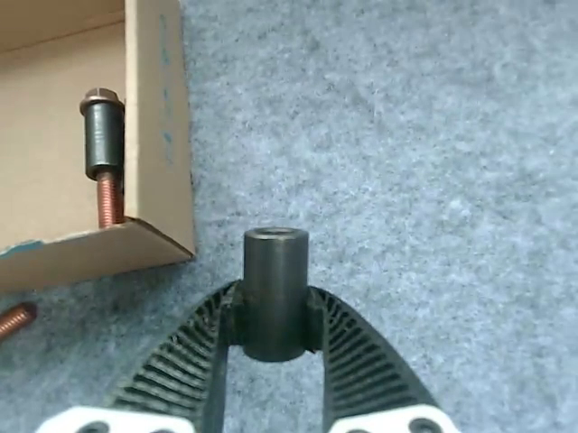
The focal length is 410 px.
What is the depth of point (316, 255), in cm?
17.0
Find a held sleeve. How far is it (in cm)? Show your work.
Location: (275, 287)
Endpoints: (241, 294), (307, 295)
Size in pixels = √((307 - 241)² + (295 - 294)²) = 66 px
Physical size ≈ 1.8 cm
Distance from the camera = focal length × physical size / size in pixels = 410 × 1.8 / 66 = 11.2 cm
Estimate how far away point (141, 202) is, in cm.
13.7
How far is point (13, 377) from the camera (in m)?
0.174
